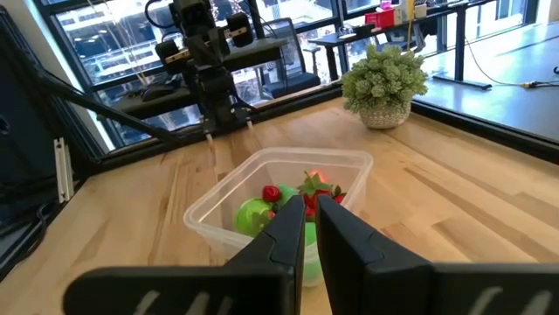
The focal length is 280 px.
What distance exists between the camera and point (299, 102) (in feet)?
2.625

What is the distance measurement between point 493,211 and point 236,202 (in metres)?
0.299

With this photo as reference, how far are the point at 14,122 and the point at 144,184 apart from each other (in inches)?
13.43

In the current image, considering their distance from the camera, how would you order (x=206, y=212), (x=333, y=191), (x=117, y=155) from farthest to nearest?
(x=117, y=155)
(x=333, y=191)
(x=206, y=212)

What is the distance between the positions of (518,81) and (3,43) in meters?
3.487

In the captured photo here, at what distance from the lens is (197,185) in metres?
0.526

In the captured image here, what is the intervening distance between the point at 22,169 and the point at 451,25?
4.195 metres

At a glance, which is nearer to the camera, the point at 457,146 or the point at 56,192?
the point at 457,146

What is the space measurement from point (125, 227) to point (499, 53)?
171.69 inches

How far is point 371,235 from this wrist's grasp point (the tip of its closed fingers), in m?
0.039

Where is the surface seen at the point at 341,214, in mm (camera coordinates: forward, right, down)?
(87, 18, 17)

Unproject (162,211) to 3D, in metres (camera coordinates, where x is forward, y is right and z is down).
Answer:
(0.472, -0.199, 0.087)

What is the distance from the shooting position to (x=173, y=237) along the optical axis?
0.399m

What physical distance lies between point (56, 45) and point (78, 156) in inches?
116.50

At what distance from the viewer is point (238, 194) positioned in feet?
1.241

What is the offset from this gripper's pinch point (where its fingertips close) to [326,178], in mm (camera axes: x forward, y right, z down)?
(268, 49, 7)

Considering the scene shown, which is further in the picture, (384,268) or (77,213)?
(77,213)

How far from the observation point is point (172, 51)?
54.9 centimetres

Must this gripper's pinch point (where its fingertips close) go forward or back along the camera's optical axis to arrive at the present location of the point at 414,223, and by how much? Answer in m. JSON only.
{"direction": "forward", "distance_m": 0.210}

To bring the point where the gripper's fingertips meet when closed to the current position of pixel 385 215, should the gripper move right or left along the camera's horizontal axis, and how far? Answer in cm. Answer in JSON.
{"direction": "right", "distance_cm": 11.5}

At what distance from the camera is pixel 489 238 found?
0.278 meters

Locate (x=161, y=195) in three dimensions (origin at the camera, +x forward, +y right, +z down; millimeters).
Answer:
(524, -223, 67)

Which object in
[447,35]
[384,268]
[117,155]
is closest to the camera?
[384,268]

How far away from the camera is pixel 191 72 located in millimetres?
643

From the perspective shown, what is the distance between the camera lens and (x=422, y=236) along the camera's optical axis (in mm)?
299

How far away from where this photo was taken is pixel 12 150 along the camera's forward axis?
654 mm
